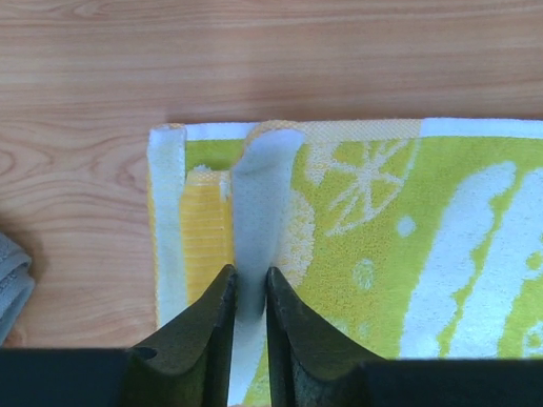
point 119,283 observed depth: 20 centimetres
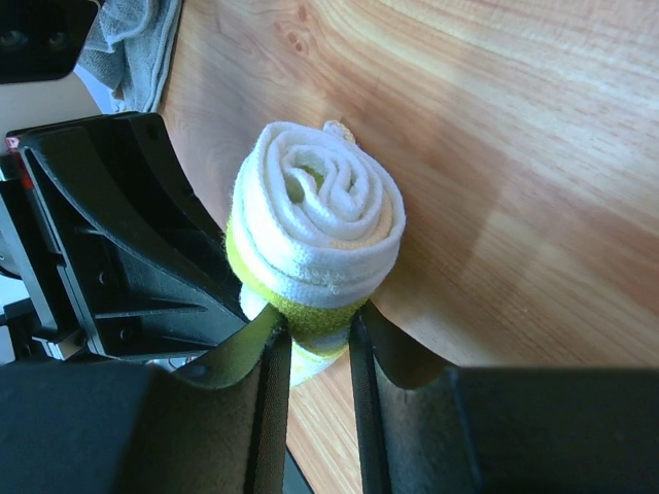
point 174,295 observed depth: 17 centimetres
